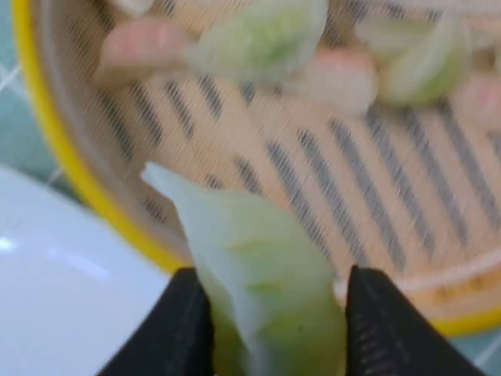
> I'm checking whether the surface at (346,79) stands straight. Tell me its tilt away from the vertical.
~74°.
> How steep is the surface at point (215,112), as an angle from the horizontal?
~20°.
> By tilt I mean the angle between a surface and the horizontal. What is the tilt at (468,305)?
~79°.
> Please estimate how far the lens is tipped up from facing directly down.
~2°.
